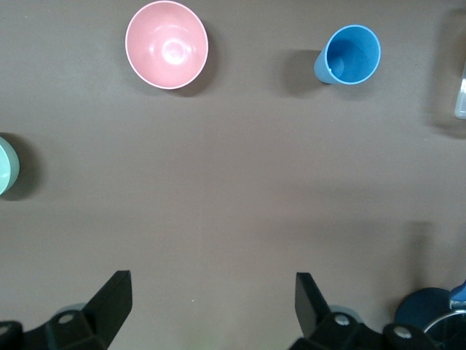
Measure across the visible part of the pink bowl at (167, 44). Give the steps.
Physical size ≈ 13.7 cm
Edge pixels: (125, 44), (207, 44)
Size in the image = 207 - 125 = 82 px
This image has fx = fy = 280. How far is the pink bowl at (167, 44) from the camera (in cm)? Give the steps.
Distance = focal length · physical size / size in the image = 280 · 13.7 / 82 = 46.8 cm
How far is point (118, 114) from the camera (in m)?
0.536
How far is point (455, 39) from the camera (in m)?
0.510
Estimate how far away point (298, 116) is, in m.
0.537
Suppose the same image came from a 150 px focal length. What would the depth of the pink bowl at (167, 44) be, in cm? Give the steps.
Distance = focal length · physical size / size in the image = 150 · 13.7 / 82 = 25.1 cm
